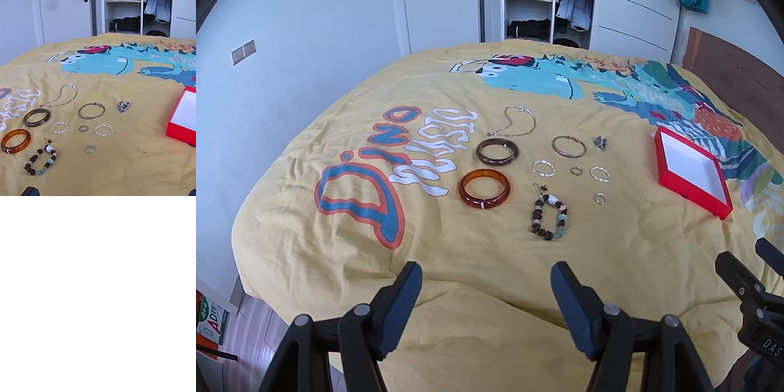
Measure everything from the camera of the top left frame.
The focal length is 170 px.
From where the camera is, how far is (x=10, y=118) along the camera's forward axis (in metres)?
0.443

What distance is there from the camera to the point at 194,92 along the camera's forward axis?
1.498 ft

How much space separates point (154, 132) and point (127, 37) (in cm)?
107.3

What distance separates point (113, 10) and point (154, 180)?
2.039m

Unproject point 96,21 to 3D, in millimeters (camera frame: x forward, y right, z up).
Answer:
(2150, -39, 1026)

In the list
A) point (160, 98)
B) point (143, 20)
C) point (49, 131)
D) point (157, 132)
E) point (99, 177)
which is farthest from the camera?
point (143, 20)

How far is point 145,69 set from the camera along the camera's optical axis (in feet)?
2.211

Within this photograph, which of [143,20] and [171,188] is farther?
[143,20]

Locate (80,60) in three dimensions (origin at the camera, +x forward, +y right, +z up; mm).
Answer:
(835, -86, 187)

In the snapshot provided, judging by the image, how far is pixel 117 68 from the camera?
0.703 metres

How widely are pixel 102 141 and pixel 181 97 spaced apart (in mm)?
254

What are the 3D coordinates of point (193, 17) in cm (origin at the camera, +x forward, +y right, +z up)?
(138.0, 87.6, 84.9)

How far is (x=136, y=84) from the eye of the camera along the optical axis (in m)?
0.560

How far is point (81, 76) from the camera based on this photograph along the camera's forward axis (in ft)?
2.143

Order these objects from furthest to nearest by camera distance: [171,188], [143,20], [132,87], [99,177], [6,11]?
[6,11] → [143,20] → [132,87] → [99,177] → [171,188]

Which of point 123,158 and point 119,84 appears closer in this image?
point 123,158

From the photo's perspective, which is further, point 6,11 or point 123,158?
point 6,11

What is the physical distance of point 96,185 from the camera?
0.839 feet

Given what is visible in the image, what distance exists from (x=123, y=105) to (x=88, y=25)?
6.277ft

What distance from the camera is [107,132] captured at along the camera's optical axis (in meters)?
0.372

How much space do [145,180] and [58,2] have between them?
2.450 m

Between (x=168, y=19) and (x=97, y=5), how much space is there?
0.958 metres

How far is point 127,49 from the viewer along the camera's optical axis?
0.940m
